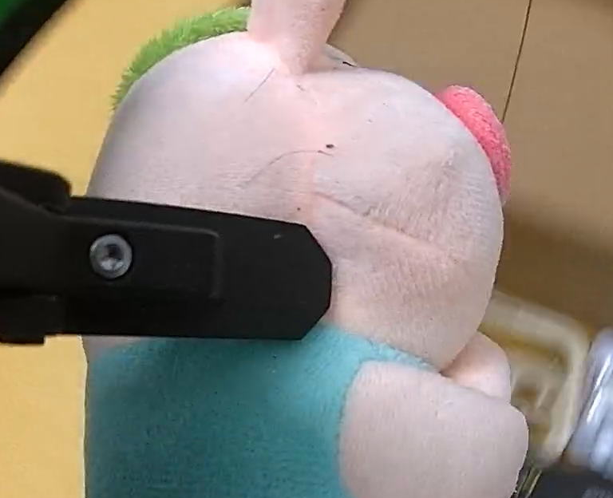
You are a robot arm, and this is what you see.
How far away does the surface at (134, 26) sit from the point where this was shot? About 506 mm
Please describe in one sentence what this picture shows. A close-up view shows a pale pink plush toy with a teal garment, a bright pink nose and a patch of green fuzz, with a black gripper finger in front of it.
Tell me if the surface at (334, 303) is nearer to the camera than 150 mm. Yes
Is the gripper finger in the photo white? No, the gripper finger is black.
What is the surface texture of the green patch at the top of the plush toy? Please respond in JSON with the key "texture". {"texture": "fuzzy"}
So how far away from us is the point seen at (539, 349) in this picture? About 246 mm
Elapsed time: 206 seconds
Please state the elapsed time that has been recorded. 206 seconds
